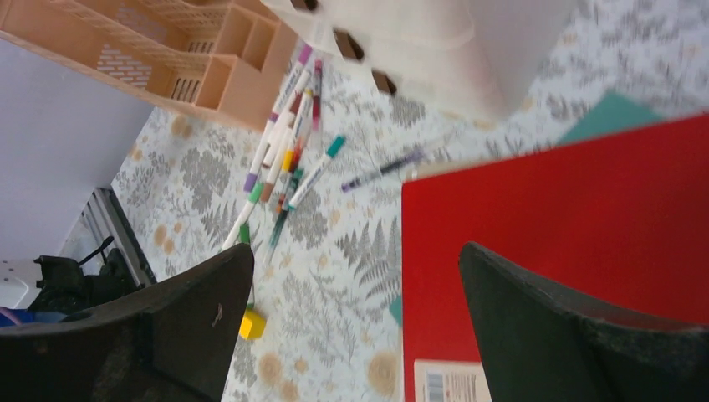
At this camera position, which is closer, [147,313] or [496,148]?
[147,313]

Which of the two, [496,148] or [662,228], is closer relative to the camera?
[662,228]

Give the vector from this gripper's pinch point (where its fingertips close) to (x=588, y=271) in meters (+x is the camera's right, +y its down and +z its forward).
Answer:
(0.185, 0.035, 0.137)

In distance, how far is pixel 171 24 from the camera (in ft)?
2.292

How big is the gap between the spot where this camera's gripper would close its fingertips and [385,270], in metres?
0.277

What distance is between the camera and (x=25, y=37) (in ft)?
1.814

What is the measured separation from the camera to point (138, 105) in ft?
2.660

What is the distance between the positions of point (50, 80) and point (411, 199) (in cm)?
74.0

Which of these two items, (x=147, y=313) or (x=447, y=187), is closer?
(x=147, y=313)

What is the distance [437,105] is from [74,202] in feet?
2.878

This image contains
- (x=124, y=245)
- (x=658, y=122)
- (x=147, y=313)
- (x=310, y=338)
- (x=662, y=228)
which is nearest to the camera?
(x=147, y=313)

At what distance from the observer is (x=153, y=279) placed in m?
0.661

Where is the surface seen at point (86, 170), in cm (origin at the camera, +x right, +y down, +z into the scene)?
(-62.1, -7.9, 81.8)

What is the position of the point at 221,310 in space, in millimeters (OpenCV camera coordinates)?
(-43, 33, 114)

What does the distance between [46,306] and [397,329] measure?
1.859 ft

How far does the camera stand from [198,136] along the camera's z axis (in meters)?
0.671

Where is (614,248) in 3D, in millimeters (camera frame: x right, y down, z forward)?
(202, 34, 281)

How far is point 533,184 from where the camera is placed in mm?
337

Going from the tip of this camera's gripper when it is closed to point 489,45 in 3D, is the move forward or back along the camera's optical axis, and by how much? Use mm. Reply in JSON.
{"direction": "forward", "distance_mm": 123}

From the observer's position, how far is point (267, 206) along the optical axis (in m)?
0.539

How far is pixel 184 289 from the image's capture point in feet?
0.307

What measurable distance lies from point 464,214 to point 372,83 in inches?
8.81

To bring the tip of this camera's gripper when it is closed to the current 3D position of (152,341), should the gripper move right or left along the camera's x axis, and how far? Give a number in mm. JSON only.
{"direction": "left", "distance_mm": 43}

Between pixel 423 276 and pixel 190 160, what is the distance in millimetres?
506

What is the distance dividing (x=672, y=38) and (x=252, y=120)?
49.8cm

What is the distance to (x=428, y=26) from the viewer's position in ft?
0.820

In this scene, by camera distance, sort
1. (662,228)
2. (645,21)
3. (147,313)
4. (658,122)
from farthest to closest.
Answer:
(645,21) → (658,122) → (662,228) → (147,313)
